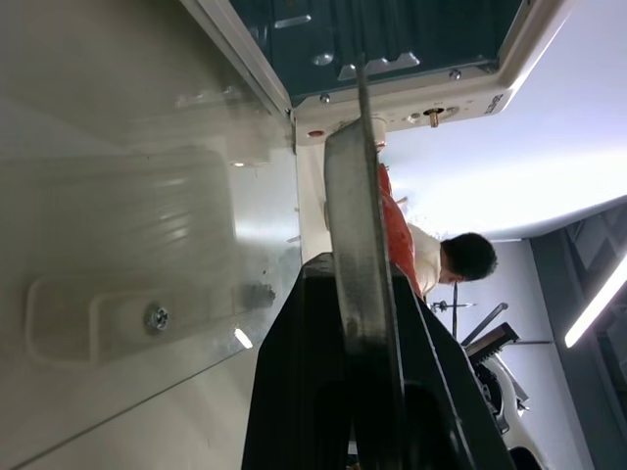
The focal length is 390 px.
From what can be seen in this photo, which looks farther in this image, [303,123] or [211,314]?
[303,123]

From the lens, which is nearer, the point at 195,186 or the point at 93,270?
the point at 93,270

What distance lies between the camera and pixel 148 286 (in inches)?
5.49

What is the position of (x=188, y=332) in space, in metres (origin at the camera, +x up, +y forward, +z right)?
(-0.040, 0.160, -0.052)

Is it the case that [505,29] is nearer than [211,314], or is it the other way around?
[211,314]

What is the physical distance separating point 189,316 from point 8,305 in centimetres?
7.2

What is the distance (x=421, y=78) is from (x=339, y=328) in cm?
25.1

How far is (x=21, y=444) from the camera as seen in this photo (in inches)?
3.84

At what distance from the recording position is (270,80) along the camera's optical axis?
0.823 ft

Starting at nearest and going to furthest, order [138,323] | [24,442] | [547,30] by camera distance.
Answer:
[24,442] < [138,323] < [547,30]

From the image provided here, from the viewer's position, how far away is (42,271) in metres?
0.104

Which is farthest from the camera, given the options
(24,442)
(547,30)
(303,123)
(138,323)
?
(303,123)

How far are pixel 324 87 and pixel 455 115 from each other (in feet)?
0.360

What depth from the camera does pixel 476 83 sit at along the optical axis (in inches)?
10.44

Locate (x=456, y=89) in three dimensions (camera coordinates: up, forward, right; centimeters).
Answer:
(10.5, 27.3, 10.2)

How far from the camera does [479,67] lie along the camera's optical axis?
258 mm

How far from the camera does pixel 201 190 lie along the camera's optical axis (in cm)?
17.3

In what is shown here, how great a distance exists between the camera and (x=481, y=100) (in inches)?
11.21

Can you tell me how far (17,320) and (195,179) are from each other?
90 millimetres

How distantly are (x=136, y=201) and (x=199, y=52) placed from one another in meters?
0.085

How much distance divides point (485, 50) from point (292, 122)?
14.4cm

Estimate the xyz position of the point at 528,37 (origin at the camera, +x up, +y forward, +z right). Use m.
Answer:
(0.116, 0.220, 0.125)

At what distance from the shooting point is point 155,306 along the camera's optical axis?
0.143 m
